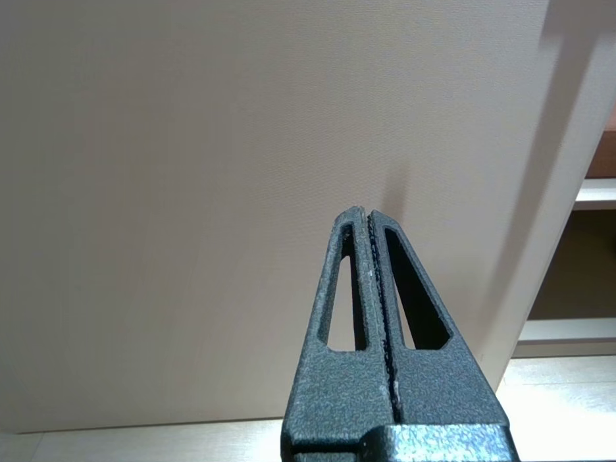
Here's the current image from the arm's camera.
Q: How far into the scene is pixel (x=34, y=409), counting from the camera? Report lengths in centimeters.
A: 79.0 cm.
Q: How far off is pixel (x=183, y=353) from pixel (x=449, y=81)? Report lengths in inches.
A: 21.7 in.
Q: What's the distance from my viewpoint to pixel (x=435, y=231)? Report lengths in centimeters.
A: 53.8 cm.
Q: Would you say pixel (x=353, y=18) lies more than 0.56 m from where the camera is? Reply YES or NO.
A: NO.
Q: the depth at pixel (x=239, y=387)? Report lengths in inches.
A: 29.7 in.
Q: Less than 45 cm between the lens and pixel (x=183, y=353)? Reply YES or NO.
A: NO.
